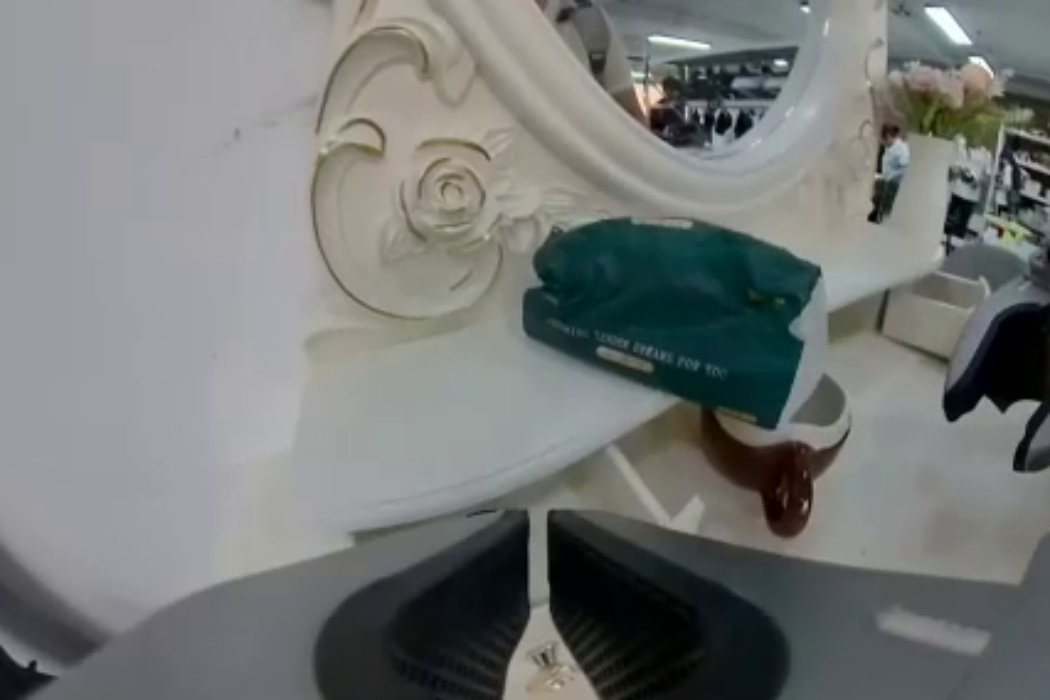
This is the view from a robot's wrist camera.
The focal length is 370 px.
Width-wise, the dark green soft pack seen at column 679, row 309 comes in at 0.085 m.
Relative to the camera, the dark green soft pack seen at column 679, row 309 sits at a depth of 0.169 m.
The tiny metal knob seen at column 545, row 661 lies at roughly 0.127 m from the camera.
